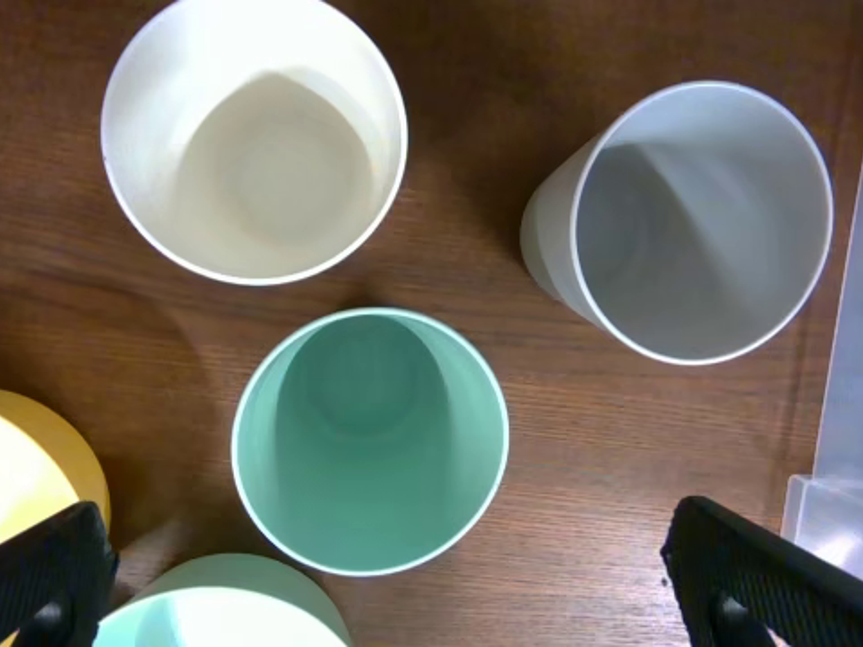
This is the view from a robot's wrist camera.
How much more forward travel do the fingers need to be level with the white cup @ (x=678, y=218)? That'd be 14.9 centimetres.
Please estimate how far the green cup @ (x=371, y=443) lies ahead of the gripper tips along its pointing axis. About 12.5 centimetres.
In this wrist-cam shot, is the white cup @ (x=678, y=218) on the left or the right side of the fingers? Going by the photo, right.
distance left right from fingers to the green cup @ (x=371, y=443)? Best guess: 0.9 centimetres left.
